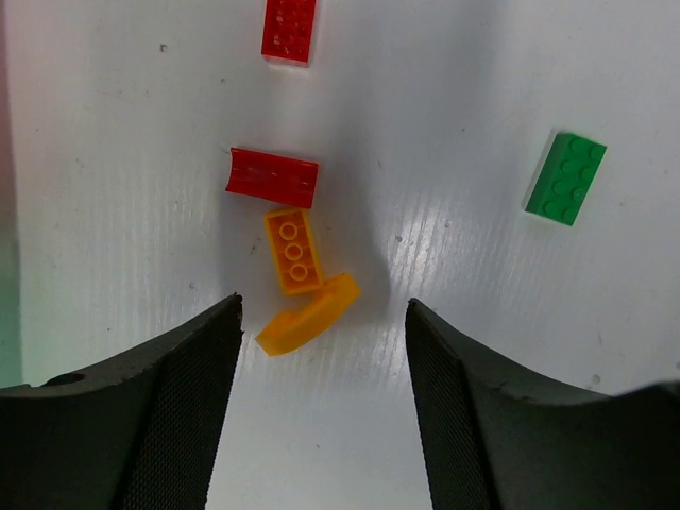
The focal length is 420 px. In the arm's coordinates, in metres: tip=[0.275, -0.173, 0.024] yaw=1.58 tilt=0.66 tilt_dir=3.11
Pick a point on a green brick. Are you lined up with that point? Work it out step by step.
Green brick: at (575, 158)
Spot straight below the gripper: (322, 302)
Offset right in the image ~ 0.093 m
Offset up in the image ~ 0.053 m
Image right, in the arm's axes = (cos(yaw), sin(yaw)) = (cos(1.58), sin(1.58)) = (-0.009, 1.000)
Image up, in the arm's axes = (-sin(yaw), cos(yaw)) = (-1.000, -0.009)
Move = offset right * image right + offset up * image up = 0.093 * (-0.009, 1.000) + 0.053 * (-1.000, -0.009) = (-0.054, 0.093) m
New position = tip + move = (0.275, -0.173) + (-0.054, 0.093) = (0.221, -0.080) m
Distance to move = sqrt((-0.054)**2 + 0.093**2) = 0.108 m
Lined up (within 0.02 m)? 0.108 >= 0.02, so no
